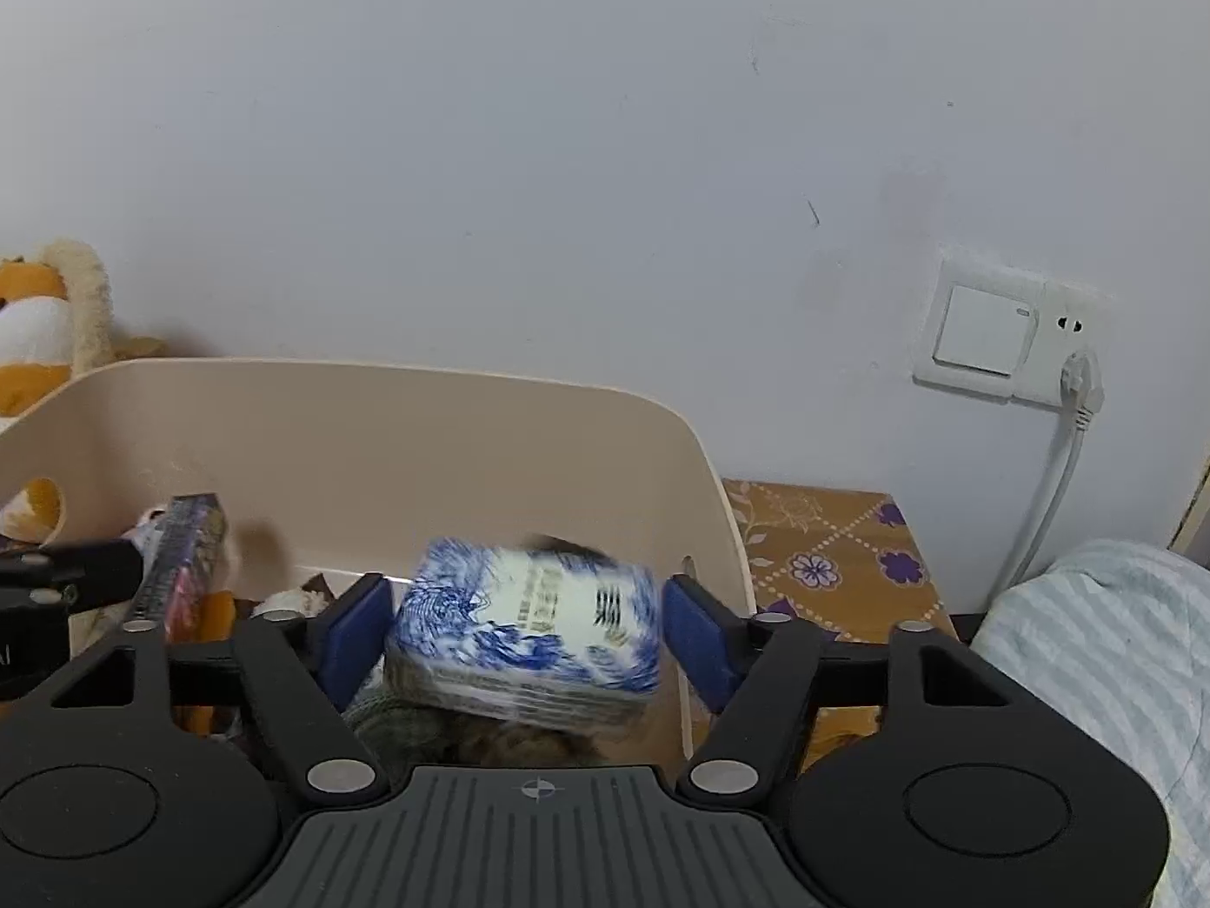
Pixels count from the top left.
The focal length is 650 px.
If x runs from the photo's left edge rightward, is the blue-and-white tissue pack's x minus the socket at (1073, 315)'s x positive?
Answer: no
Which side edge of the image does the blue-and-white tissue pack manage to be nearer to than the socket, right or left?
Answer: left
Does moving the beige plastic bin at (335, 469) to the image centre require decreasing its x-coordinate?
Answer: no
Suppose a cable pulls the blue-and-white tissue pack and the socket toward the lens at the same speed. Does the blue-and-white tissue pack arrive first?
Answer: yes
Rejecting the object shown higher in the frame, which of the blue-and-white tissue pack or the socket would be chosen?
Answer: the blue-and-white tissue pack
